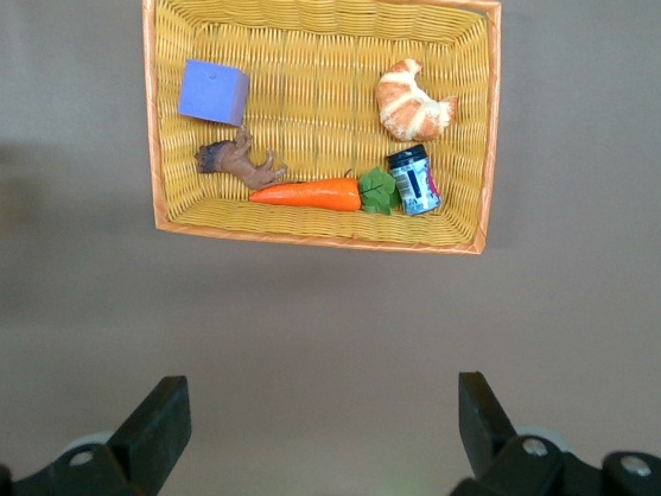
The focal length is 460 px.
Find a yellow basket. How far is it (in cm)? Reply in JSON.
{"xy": [315, 48], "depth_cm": 56.3}
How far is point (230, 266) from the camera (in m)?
0.614
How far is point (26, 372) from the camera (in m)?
0.645
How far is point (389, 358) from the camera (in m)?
0.631
